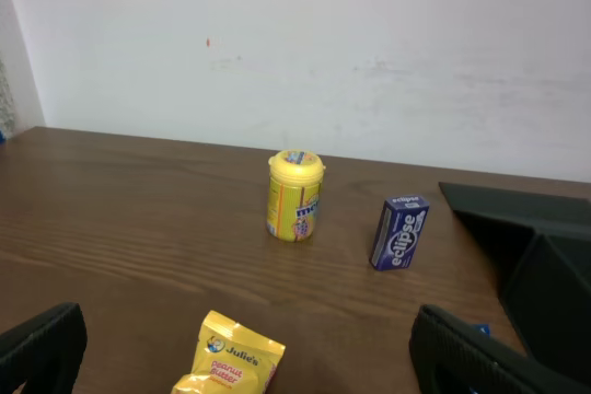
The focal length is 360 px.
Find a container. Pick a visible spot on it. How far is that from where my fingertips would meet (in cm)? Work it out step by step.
Where the fingertips would meet: at (242, 323), depth ≈ 9.5 cm
Container: at (298, 167), depth ≈ 35.2 cm
Forward = object depth − fingertip depth = 35.2 − 9.5 = 25.7 cm
Right of the fingertips ≈ 5.3 cm
Down from the fingertips ≈ -6.3 cm
Total distance = √(forward² + right² + down²) = √(25.7² + 5.3² + (-6.3)²) = 27.0 cm
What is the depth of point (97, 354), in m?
0.271
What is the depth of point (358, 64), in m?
0.538
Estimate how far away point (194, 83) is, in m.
0.617
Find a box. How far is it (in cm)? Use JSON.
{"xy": [402, 220], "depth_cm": 32.8}
